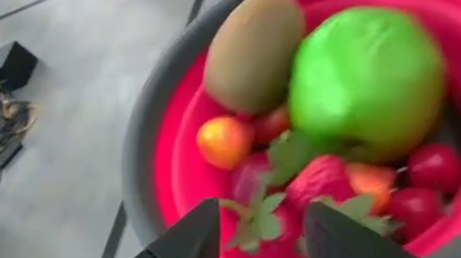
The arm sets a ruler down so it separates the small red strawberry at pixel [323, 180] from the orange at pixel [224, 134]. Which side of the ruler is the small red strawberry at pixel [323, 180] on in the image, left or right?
right
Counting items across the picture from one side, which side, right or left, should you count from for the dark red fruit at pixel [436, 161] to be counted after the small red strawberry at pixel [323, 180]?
left
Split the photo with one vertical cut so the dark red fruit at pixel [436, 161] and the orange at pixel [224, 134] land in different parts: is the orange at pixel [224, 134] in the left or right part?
left
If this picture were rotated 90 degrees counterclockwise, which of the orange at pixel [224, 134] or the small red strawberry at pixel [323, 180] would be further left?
the orange
